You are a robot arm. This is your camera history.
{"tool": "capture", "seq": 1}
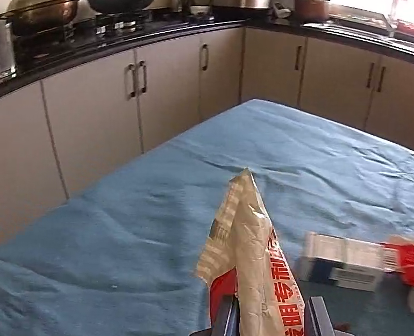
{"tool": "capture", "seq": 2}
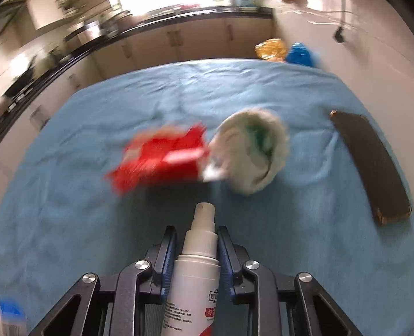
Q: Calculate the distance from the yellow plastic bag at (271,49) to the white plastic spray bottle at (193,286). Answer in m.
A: 0.82 metres
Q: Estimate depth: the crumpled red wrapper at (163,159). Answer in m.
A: 0.12 metres
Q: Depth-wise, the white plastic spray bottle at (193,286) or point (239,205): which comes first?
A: the white plastic spray bottle at (193,286)
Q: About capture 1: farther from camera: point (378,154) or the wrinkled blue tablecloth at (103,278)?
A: point (378,154)
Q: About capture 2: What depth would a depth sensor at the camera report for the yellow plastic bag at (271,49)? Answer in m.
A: 0.59 metres
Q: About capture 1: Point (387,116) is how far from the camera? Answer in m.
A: 1.39 metres
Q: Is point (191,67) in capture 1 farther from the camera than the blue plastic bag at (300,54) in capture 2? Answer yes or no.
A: yes
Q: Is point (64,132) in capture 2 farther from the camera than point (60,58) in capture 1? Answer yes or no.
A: no
